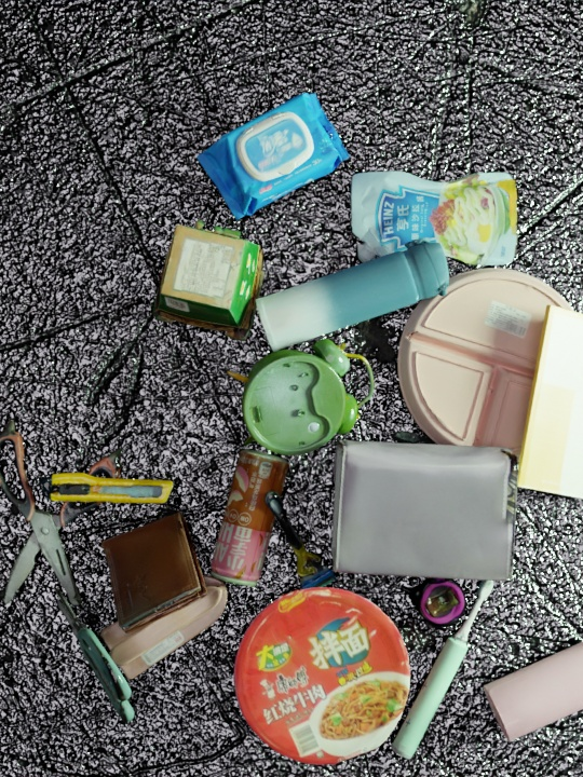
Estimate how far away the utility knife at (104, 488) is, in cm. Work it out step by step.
Edge pixels: (49, 486), (171, 489)
Real size across the view ≈ 13.9 cm
Apparent size = √((171 - 49)² + (489 - 486)²) = 122 px
Focal length ≈ 990 px
Distance from the camera = focal length × real size / apparent size = 990 × 13.9 / 122 = 112.8 cm
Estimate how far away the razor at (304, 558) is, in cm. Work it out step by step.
Edge pixels: (265, 496), (328, 584)
Real size across the view ≈ 12.2 cm
Apparent size = √((328 - 265)² + (584 - 496)²) = 108 px
Distance from the camera = focal length × real size / apparent size = 990 × 12.2 / 108 = 111.8 cm
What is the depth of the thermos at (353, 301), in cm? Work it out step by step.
Edge pixels: (262, 328), (447, 261)
Real size across the view ≈ 22.2 cm
Apparent size = √((447 - 262)² + (328 - 261)²) = 197 px
Distance from the camera = focal length × real size / apparent size = 990 × 22.2 / 197 = 111.6 cm
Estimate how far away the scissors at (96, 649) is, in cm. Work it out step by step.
Edge pixels: (59, 592), (132, 720)
Real size across the view ≈ 16.2 cm
Apparent size = √((132 - 59)² + (720 - 592)²) = 147 px
Distance from the camera = focal length × real size / apparent size = 990 × 16.2 / 147 = 109.1 cm
